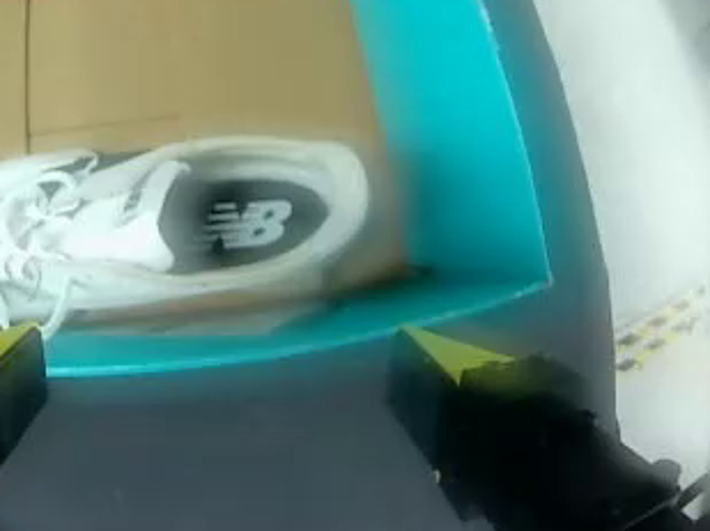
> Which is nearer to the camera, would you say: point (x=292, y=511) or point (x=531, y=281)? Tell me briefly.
Point (x=531, y=281) is closer to the camera.
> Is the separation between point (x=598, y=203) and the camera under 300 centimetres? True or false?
true
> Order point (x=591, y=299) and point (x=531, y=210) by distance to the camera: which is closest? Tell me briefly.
That's point (x=531, y=210).
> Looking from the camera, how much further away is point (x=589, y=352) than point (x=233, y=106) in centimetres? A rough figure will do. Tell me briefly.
10 centimetres more distance.
